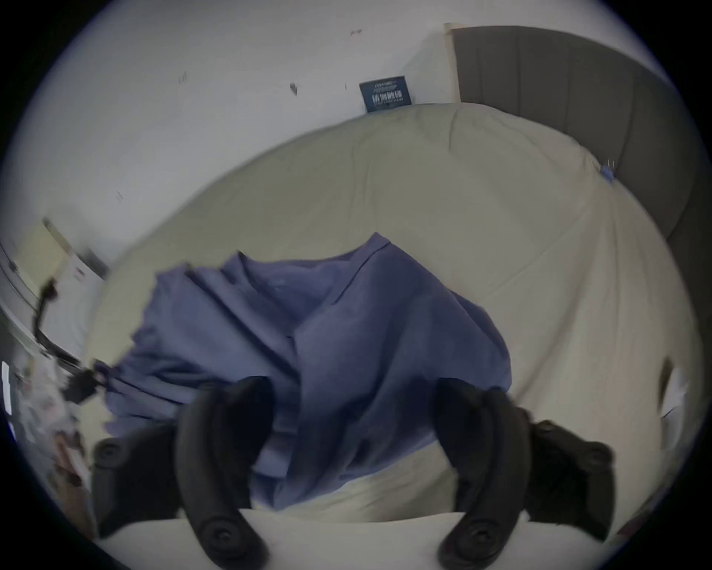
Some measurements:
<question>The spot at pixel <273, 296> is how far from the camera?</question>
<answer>The camera is 23.6 cm from the spot at pixel <273, 296>.</answer>
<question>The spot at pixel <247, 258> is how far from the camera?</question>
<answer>The camera is 24.3 cm from the spot at pixel <247, 258>.</answer>
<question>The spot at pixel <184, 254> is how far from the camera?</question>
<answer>The camera is 31.4 cm from the spot at pixel <184, 254>.</answer>
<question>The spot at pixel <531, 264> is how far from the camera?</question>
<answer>The camera is 15.2 cm from the spot at pixel <531, 264>.</answer>
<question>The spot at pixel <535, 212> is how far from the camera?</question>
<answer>The camera is 17.4 cm from the spot at pixel <535, 212>.</answer>
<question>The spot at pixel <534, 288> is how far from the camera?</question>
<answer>The camera is 14.1 cm from the spot at pixel <534, 288>.</answer>
